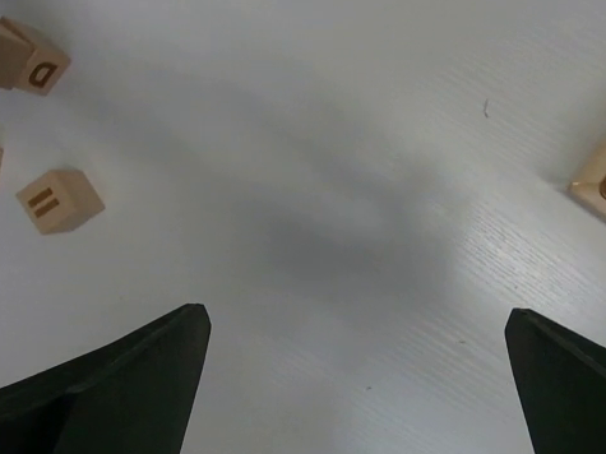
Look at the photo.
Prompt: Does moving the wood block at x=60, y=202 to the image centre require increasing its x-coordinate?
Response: Yes.

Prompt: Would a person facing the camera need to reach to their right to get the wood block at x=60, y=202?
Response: Yes.

